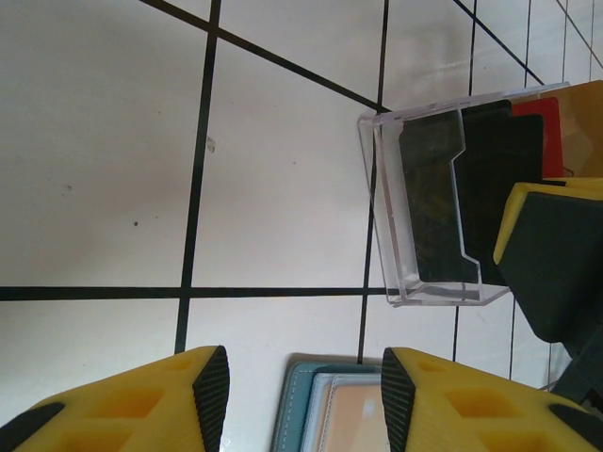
[INFO] more remote of the spot at x=203, y=37 and the rack seen at x=391, y=217: the rack seen at x=391, y=217
[INFO] more remote of the spot at x=591, y=219 and the spot at x=398, y=183: the spot at x=398, y=183
[INFO] more remote of the spot at x=325, y=115 and the spot at x=17, y=80: the spot at x=325, y=115
[INFO] straight-line distance the spot at x=325, y=115 to the rack seen at x=391, y=217: 7.0 centimetres
[INFO] the spot at x=203, y=37 / the spot at x=398, y=183 distance: 12.8 centimetres
[INFO] distance the spot at x=349, y=155 to the spot at x=591, y=219: 10.5 centimetres
[INFO] the spot at x=349, y=155 camera depth: 19.0 centimetres
